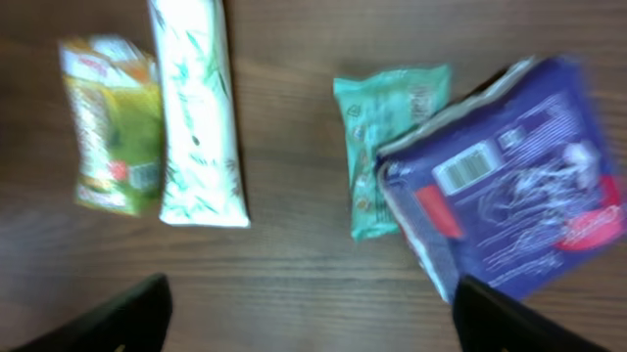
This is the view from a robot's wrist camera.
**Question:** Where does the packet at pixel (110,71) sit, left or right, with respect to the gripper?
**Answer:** left

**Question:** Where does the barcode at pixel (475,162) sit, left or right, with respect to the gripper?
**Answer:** right

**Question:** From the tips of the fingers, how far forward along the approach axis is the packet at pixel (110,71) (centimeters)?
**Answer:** 16.8

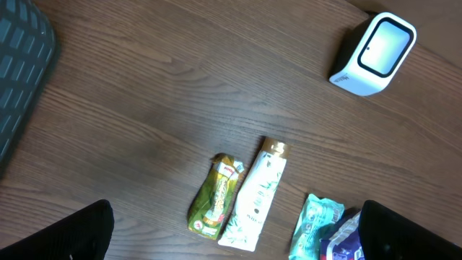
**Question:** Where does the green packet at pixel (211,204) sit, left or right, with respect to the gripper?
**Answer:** left

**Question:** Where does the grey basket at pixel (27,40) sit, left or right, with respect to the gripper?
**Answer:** left

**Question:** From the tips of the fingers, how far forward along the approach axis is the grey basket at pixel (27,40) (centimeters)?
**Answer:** 23.5

